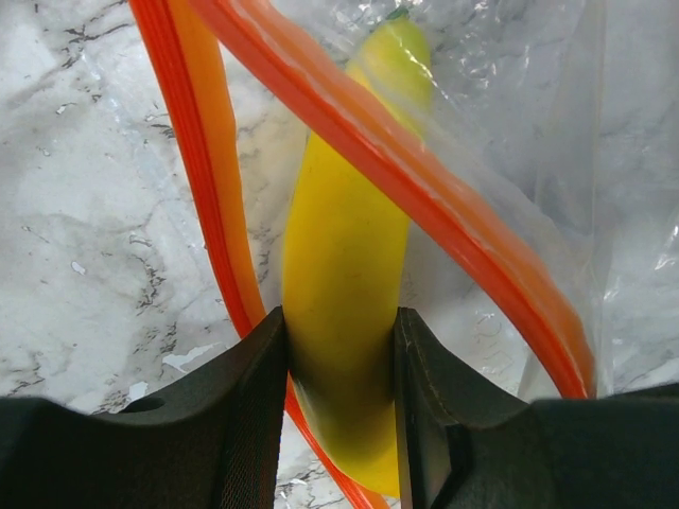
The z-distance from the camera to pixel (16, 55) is one hundred nineteen millimetres.
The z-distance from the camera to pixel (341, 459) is one hundred forty-one millimetres.
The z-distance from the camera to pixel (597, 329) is one hundred seventy millimetres.
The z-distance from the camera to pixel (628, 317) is one hundred seventy millimetres.
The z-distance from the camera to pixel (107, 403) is one hundred sixty-seven millimetres.
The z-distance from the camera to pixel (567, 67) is one hundred twenty-nine millimetres.
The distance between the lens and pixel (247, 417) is eighty-four millimetres.
